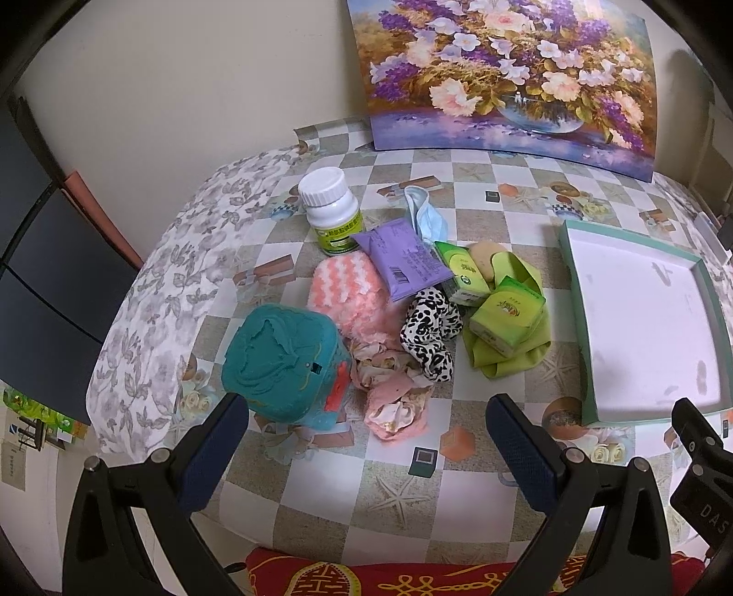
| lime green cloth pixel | <504, 361> |
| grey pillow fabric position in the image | Not in this picture |
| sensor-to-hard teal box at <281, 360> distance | 7 inches |
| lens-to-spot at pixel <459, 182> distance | 15 inches |
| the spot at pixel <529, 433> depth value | 3 inches |
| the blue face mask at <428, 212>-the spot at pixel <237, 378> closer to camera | The spot at pixel <237, 378> |
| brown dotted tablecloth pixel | Can't see any brown dotted tablecloth |
